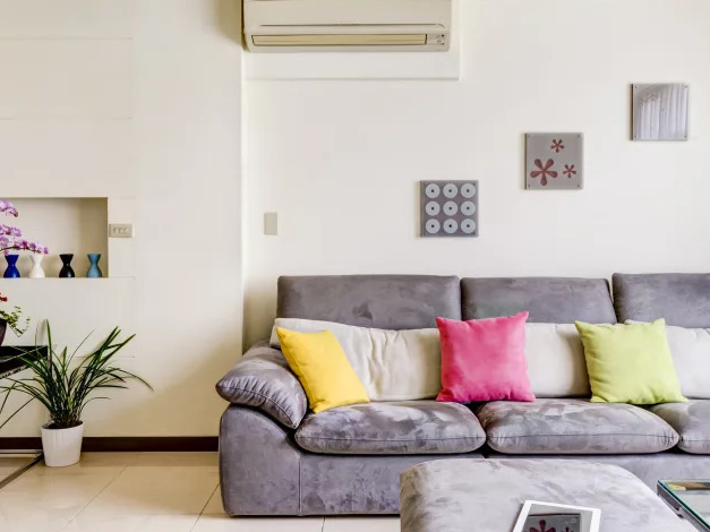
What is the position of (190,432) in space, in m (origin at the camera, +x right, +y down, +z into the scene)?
(-0.89, 0.90, 3.84)

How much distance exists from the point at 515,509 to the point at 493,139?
244 cm

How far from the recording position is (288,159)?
3.91 metres

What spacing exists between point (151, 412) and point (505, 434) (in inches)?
78.3

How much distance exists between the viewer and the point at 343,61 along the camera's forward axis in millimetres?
3851

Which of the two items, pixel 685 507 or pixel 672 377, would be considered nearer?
pixel 685 507

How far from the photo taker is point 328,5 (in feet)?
11.9

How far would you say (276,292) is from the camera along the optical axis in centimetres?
387

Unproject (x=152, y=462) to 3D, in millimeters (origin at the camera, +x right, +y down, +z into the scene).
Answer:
(-1045, 1015, 3667)

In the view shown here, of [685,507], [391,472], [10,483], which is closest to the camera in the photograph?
[685,507]

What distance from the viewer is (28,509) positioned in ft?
9.94

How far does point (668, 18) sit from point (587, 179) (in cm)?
97

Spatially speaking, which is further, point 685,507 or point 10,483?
point 10,483

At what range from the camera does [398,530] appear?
276cm

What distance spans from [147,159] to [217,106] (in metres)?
0.47

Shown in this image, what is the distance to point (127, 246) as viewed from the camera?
382 centimetres

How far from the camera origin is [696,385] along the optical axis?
322 centimetres

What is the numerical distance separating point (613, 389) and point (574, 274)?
926 mm

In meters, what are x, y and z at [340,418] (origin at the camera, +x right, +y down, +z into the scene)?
(-0.06, 0.62, 2.87)

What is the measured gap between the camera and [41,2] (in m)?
3.83

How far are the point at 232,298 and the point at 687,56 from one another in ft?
9.19

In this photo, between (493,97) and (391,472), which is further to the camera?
(493,97)

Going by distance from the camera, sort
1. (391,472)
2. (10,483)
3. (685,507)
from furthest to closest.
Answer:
(10,483) → (391,472) → (685,507)
